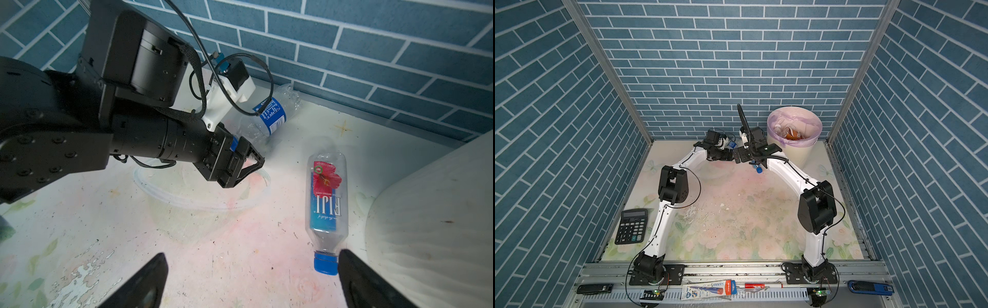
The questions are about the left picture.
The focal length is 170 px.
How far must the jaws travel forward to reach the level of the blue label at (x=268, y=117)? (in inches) 9.7 inches
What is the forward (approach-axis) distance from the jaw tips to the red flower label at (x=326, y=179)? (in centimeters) 15.8 centimeters
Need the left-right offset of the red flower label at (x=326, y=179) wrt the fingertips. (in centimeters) 11.6 centimeters to the right
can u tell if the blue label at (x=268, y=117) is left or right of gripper right
